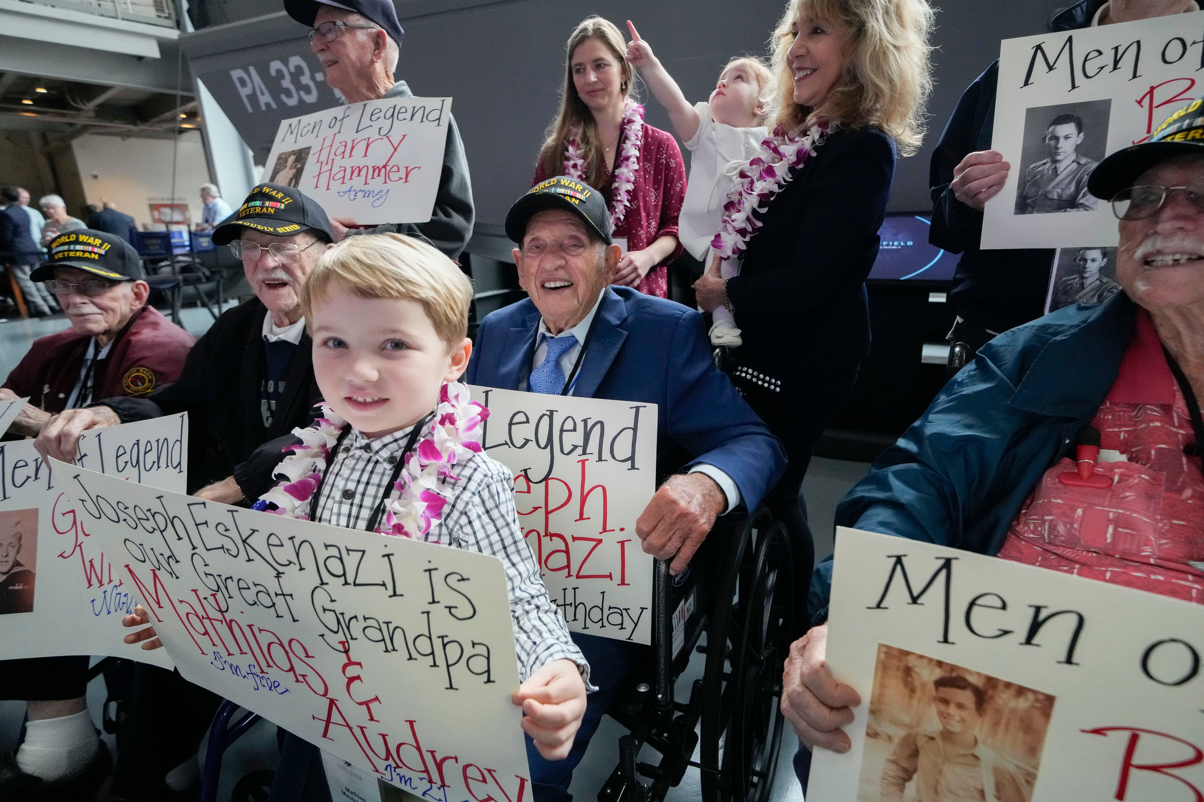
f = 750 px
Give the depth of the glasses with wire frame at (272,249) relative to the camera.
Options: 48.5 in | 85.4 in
48.5 in
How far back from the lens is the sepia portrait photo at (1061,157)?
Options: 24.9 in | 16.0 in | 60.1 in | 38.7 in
38.7 in
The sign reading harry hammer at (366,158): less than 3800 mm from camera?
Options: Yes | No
Yes
